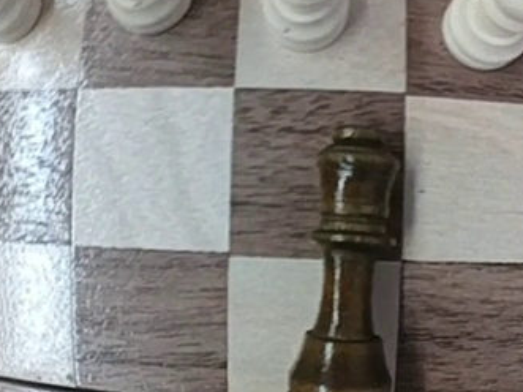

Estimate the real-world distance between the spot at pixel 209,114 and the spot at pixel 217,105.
Approximately 0.002m.
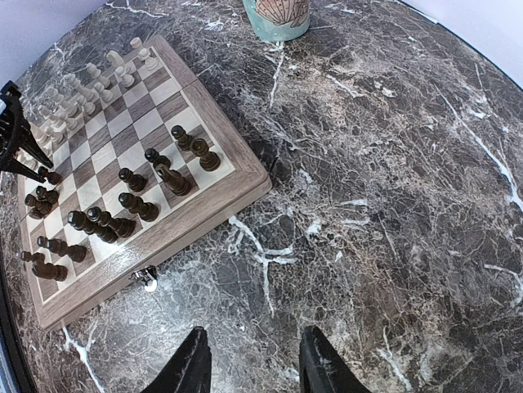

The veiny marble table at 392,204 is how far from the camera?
Approximately 0.218m.
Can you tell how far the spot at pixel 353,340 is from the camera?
Approximately 0.188m.
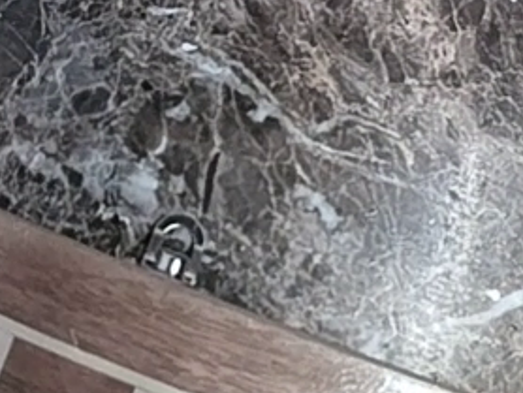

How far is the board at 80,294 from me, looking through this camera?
Approximately 0.143m.
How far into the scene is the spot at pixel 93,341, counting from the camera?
Approximately 0.142m.
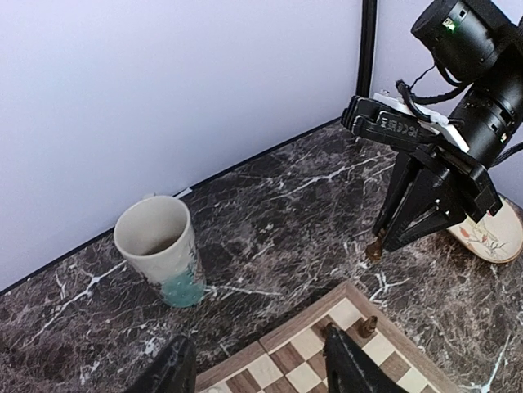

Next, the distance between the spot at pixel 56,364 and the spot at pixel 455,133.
Approximately 0.536m.
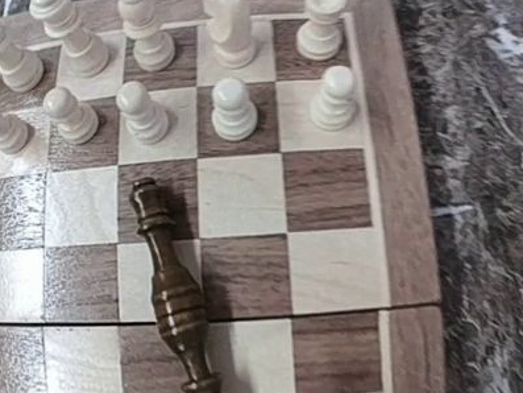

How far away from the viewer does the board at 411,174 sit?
Approximately 0.161m.
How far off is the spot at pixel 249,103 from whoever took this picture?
Approximately 0.159m.
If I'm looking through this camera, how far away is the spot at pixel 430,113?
Approximately 0.194m.
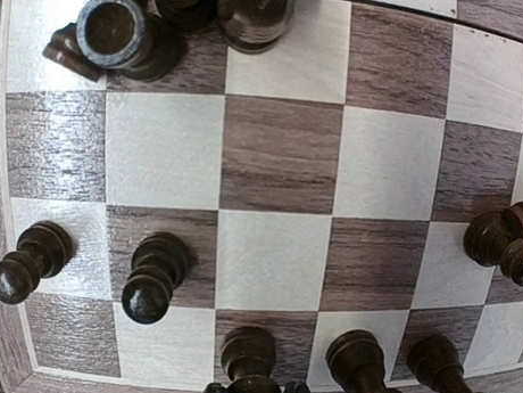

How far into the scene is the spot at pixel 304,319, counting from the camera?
Approximately 0.112m.
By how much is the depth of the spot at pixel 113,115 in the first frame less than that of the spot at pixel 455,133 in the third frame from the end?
0.060m.
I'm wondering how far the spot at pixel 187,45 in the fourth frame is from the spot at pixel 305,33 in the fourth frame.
Approximately 0.280m.
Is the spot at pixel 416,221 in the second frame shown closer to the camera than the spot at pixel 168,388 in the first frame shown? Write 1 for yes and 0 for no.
0
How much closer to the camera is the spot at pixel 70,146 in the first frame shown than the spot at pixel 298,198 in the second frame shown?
0.138m.
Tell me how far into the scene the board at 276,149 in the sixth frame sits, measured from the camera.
Approximately 0.099m.
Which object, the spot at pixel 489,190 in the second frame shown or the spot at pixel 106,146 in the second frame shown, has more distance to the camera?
The spot at pixel 106,146 in the second frame shown.
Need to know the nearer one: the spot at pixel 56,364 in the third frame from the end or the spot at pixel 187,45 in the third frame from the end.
The spot at pixel 56,364 in the third frame from the end.
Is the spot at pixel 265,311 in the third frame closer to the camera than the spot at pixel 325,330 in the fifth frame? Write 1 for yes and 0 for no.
0
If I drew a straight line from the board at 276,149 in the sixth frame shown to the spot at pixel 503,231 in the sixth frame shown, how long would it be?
Approximately 0.070m.
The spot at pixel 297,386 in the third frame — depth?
Approximately 0.149m.
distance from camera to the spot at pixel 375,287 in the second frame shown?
Approximately 0.198m.
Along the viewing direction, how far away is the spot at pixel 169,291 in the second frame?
Approximately 0.232m.
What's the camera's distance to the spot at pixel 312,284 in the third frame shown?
Approximately 0.178m.
